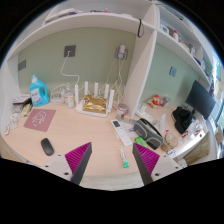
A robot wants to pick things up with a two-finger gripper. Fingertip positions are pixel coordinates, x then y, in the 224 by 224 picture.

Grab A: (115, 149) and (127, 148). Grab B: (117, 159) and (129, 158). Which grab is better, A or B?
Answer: B

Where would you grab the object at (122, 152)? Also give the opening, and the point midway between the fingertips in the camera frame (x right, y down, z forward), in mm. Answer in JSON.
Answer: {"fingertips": [[119, 159], [127, 158]], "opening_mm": 39, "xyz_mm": [55, 227, 376]}

